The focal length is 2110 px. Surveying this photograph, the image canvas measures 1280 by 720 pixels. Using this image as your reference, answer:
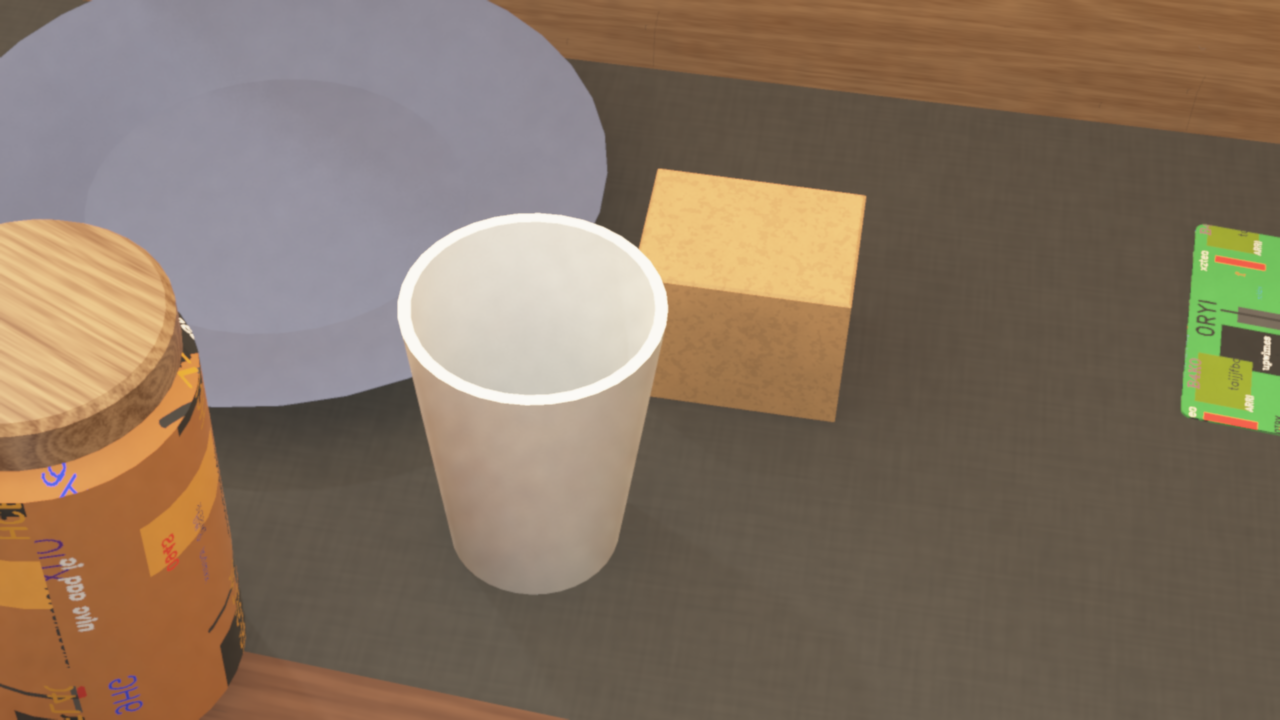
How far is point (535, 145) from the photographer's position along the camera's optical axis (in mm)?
677

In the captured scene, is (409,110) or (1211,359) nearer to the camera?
(1211,359)

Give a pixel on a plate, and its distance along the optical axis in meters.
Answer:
[293, 162], 0.682 meters

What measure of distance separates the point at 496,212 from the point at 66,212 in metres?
0.134

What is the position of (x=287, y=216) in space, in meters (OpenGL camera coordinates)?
(-0.111, 0.045, -0.664)

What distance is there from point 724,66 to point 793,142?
0.096 meters

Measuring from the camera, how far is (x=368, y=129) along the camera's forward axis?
69.4cm

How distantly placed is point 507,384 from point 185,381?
0.409 feet

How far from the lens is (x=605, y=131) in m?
0.703

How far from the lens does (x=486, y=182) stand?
674 mm

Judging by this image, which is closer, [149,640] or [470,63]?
[149,640]

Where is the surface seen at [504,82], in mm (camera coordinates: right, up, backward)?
(-45, 92, -697)

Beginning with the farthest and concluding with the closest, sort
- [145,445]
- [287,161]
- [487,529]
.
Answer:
[287,161], [487,529], [145,445]

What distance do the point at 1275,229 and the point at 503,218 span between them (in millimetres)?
276

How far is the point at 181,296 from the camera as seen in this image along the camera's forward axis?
63.9 cm

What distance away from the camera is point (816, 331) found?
1.936ft

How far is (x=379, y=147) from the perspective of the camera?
0.688 meters

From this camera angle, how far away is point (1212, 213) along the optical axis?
0.684 metres
